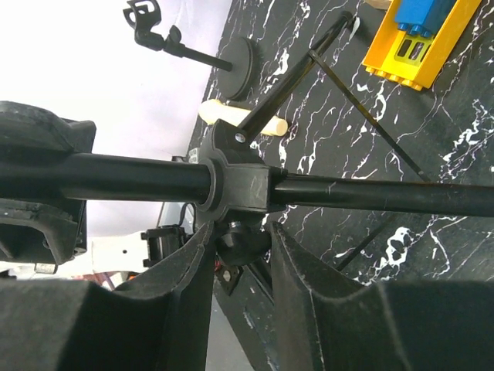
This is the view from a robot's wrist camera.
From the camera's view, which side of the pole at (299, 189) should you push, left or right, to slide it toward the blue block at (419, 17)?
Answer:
left
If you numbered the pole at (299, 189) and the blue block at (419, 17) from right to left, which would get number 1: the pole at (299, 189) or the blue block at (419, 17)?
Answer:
the blue block
